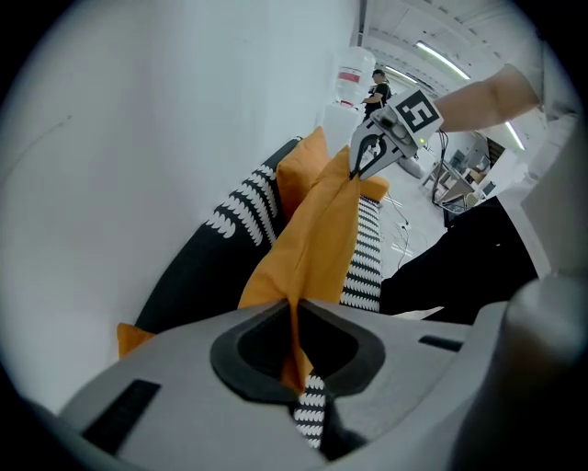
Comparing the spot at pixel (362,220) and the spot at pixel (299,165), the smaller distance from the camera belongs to the spot at pixel (299,165).
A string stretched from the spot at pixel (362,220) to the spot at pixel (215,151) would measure 30.9 in.
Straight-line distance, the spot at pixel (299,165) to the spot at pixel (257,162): 6.0 in.
